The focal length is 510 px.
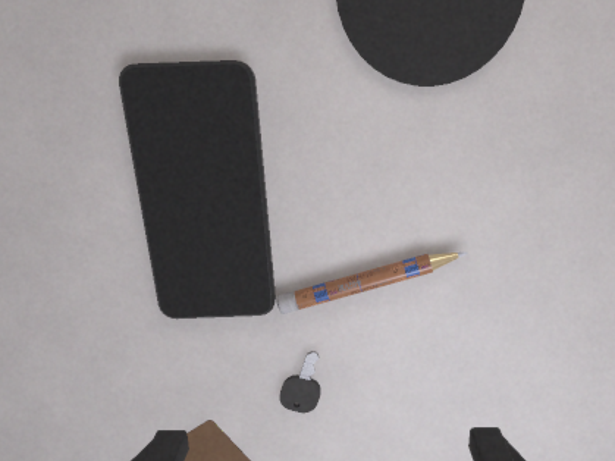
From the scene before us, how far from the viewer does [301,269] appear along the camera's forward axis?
298mm

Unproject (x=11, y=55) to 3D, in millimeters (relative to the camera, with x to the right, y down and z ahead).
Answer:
(-149, -88, 274)

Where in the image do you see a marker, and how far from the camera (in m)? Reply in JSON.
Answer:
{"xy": [364, 281], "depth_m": 0.286}

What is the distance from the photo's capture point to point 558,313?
0.296 m

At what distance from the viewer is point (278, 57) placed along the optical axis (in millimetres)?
266

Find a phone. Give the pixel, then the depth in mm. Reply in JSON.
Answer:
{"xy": [201, 185], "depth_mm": 279}

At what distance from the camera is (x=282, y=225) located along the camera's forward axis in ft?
0.955

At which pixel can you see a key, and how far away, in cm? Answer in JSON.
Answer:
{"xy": [301, 388], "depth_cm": 31.8}

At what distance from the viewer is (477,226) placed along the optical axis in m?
0.284

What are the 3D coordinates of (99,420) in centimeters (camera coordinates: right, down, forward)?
(-13.5, 12.4, 33.7)

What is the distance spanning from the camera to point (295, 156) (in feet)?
0.917

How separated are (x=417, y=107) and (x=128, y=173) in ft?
0.528

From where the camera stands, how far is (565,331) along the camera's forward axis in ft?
0.982

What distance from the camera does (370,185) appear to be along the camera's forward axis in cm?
28.1
